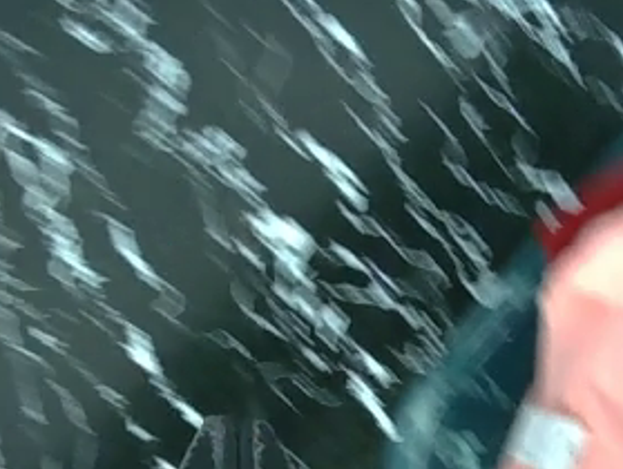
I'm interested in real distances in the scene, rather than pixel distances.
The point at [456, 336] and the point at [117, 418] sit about 9.4 inches from each other.
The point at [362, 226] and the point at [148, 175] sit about 6.3 inches from each other.
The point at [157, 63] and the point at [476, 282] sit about 10.7 inches from each other.
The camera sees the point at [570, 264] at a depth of 15.9 inches.
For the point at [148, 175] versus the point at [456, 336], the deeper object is the point at [148, 175].
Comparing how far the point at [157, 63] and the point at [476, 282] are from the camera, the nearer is the point at [476, 282].
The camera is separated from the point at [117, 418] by 23.1 inches.
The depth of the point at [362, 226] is 21.5 inches.
